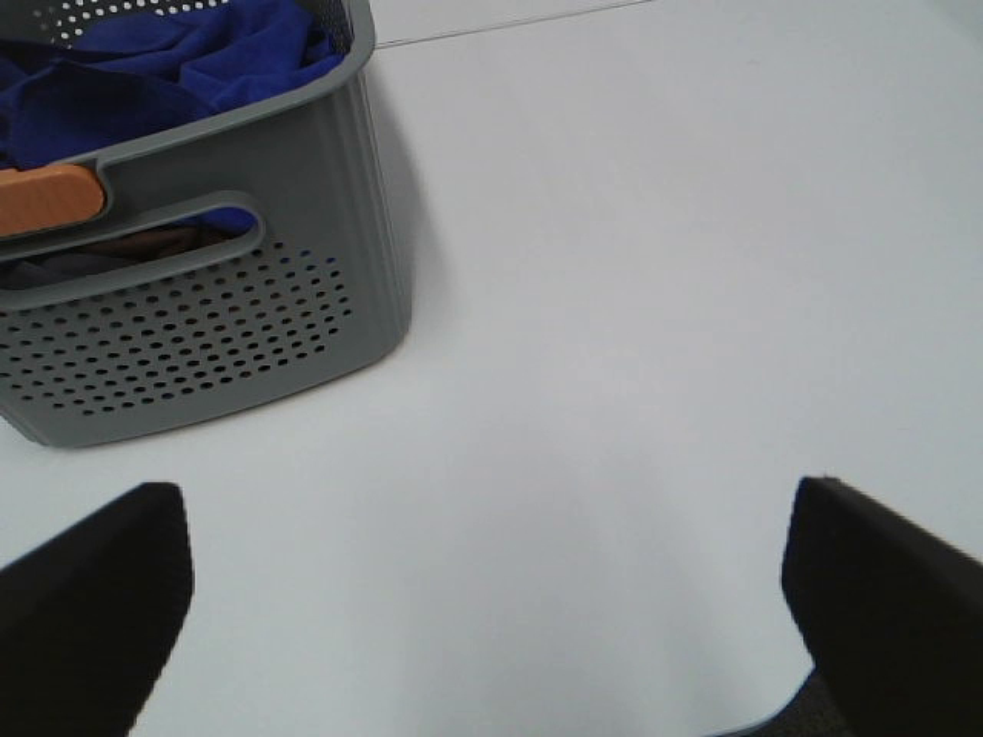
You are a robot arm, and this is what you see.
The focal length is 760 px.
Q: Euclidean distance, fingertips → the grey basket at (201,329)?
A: 29.4 centimeters
